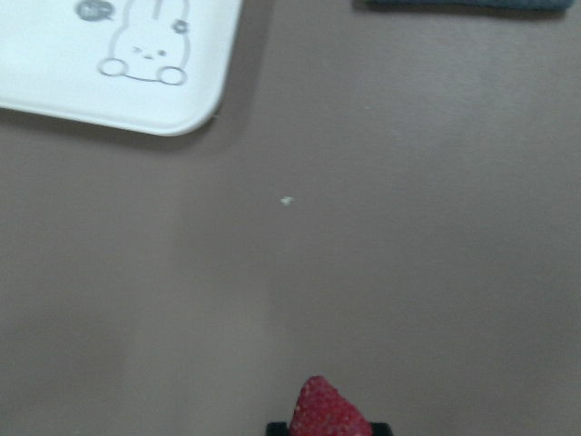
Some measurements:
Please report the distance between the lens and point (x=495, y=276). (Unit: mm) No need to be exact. about 228 mm
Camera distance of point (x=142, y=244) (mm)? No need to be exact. about 259 mm
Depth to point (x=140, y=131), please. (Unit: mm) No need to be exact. about 260 mm
